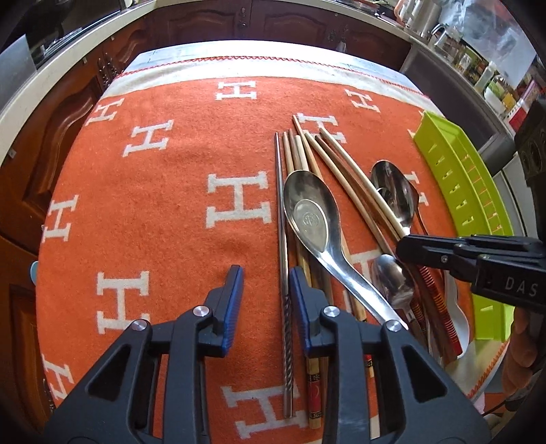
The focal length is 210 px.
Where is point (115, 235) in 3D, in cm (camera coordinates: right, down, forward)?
(-11.4, 1.6, 12.7)

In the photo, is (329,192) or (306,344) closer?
(306,344)

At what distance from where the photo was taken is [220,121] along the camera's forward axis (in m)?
0.188

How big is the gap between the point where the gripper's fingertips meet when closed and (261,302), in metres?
0.021

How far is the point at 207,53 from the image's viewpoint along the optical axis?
0.903ft

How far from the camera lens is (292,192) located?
142 millimetres

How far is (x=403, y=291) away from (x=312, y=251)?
0.078 meters

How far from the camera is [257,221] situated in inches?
5.79

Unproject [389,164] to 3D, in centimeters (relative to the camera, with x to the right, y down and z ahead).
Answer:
(11.0, -4.5, 16.1)

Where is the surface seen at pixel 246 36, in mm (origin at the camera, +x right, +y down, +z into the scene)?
(-81, -685, 589)

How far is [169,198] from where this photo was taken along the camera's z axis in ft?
0.480

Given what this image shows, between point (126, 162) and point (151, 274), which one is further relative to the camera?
point (126, 162)

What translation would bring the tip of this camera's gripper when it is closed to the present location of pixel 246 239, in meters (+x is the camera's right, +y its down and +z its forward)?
(-0.014, -0.018, 0.009)

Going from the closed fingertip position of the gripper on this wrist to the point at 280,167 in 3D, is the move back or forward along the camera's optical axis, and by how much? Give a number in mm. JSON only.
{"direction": "forward", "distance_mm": 38}

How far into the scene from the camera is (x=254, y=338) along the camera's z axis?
11.2cm

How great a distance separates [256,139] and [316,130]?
0.064 m

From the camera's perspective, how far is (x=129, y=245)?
126mm

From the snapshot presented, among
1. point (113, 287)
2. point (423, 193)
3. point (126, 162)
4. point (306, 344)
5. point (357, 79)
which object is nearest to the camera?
point (306, 344)

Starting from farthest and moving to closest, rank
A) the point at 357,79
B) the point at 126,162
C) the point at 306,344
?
the point at 357,79
the point at 126,162
the point at 306,344

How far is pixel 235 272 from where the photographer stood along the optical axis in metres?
0.112

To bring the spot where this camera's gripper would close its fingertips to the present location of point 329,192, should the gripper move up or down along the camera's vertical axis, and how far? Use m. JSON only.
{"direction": "up", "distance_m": 0.051}

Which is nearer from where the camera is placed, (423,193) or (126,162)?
(126,162)

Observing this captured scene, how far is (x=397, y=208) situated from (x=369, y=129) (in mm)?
116

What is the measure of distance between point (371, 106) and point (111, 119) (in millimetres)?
344

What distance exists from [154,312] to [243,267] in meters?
0.067

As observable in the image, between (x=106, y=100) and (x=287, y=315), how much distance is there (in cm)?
33.2

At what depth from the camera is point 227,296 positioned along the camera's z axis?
9.1 centimetres
